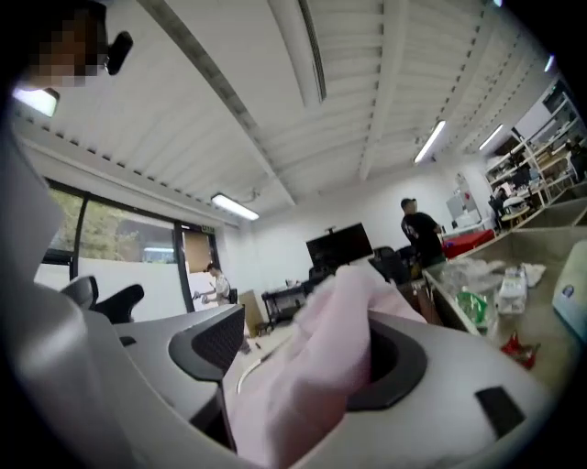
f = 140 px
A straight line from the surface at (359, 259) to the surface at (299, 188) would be 2.03m long.
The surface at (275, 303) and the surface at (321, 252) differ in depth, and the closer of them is the surface at (321, 252).
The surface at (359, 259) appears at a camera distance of 2.66m.
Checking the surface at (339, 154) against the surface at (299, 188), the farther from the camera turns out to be the surface at (299, 188).
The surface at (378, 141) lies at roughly 1.84m from the camera.
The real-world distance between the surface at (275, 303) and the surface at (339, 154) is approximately 3.69m.
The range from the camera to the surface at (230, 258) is 2.95m.
